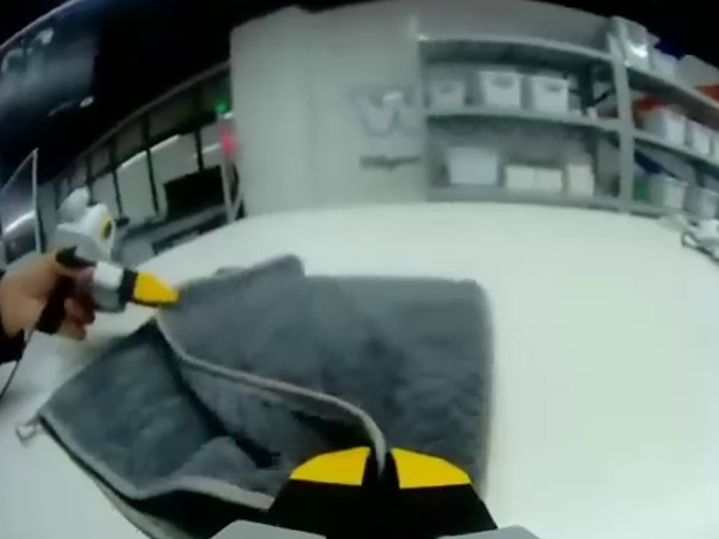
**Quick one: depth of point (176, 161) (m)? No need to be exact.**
Its depth is about 3.59 metres.

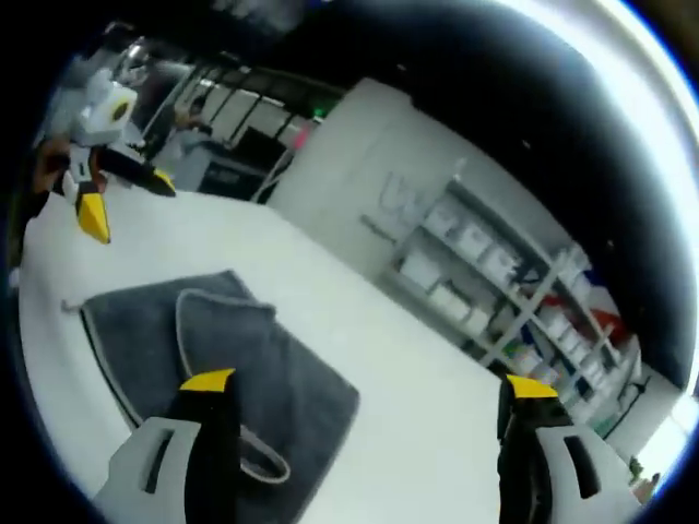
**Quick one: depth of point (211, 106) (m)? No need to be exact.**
Its depth is about 3.12 metres.

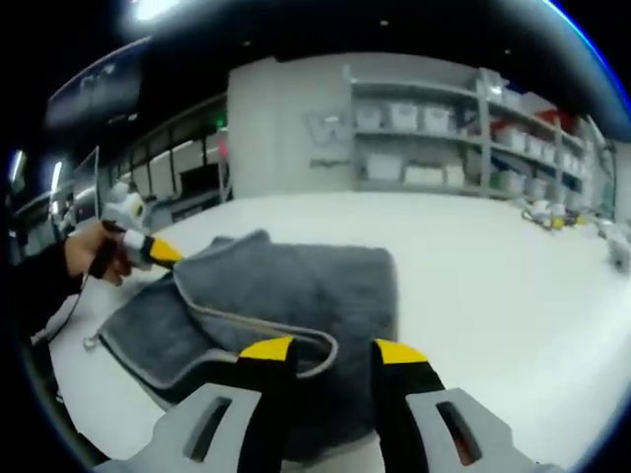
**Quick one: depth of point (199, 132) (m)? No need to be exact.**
Its depth is about 3.03 metres.

